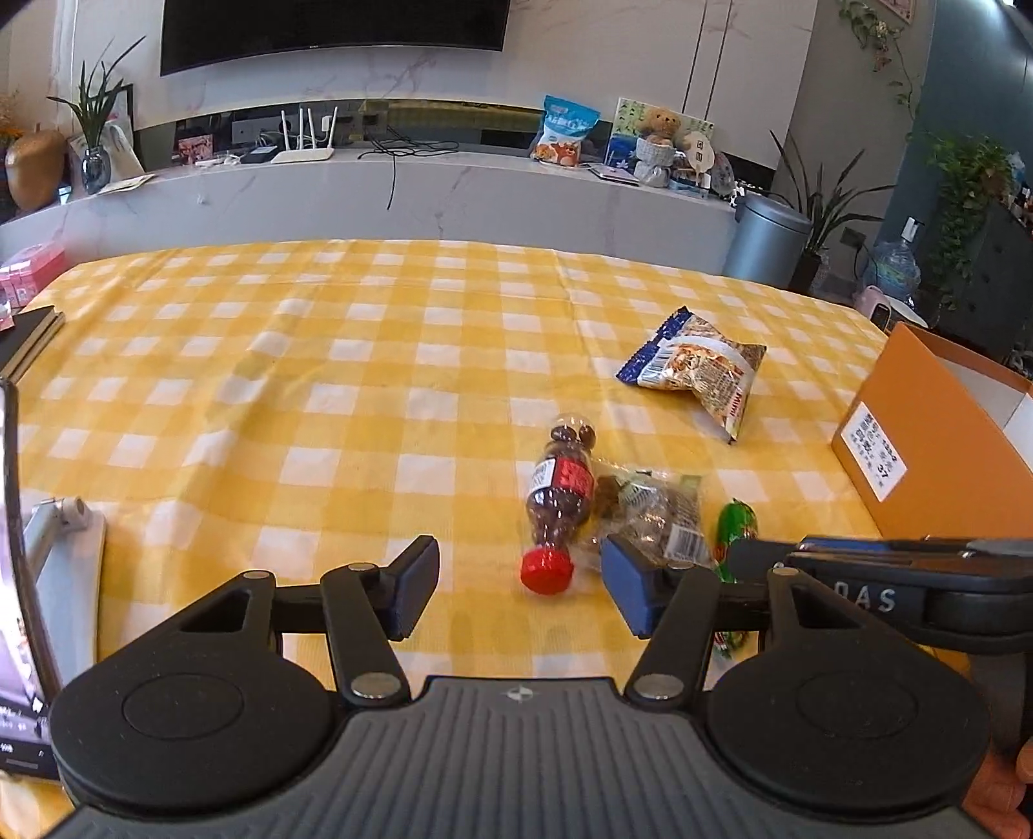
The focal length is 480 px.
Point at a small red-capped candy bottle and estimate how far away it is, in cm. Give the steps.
Location: (561, 482)
Endpoints: (526, 497), (589, 512)
Apparent size = √((589 − 526)² + (512 − 497)²) = 65 px
Actual size ≈ 2.8 cm
Depth = focal length × actual size ÷ apparent size = 480 × 2.8 ÷ 65 = 20.7 cm
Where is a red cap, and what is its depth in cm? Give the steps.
Location: (547, 569)
Endpoints: (521, 566), (571, 576)
Apparent size = √((571 − 521)² + (576 − 566)²) = 51 px
Actual size ≈ 2.1 cm
Depth = focal length × actual size ÷ apparent size = 480 × 2.1 ÷ 51 = 19.8 cm
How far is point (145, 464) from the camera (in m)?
0.212
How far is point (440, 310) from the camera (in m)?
0.374
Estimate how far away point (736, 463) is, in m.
0.289
